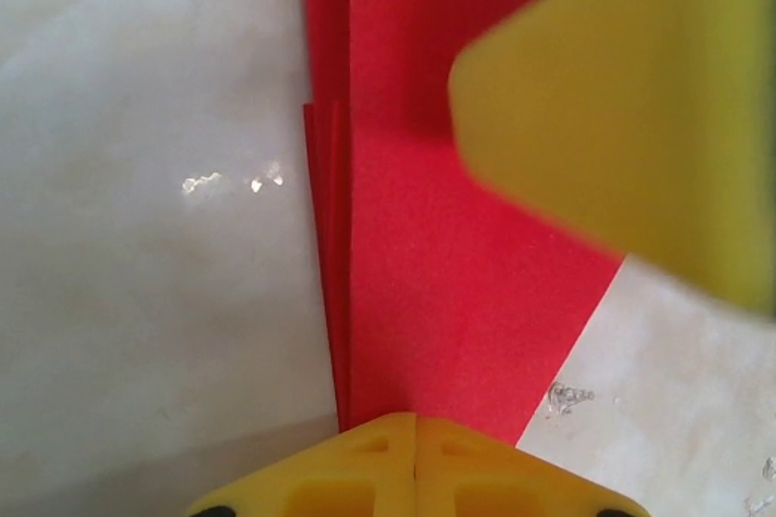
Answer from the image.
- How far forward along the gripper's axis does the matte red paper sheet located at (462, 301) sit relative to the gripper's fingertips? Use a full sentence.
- Depth-wise, along the approach, the matte red paper sheet located at (462, 301) lies in front of the fingers by 0.6 inches.
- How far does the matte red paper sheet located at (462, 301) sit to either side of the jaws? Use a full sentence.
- I need to move sideways to line up with the matte red paper sheet located at (462, 301), and the move is 0.3 inches to the right.
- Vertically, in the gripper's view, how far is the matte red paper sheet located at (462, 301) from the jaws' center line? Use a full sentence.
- In gripper coordinates, the vertical delta from the gripper's pointing axis to the matte red paper sheet located at (462, 301) is 0.7 inches up.
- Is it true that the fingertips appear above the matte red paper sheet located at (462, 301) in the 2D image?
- No.
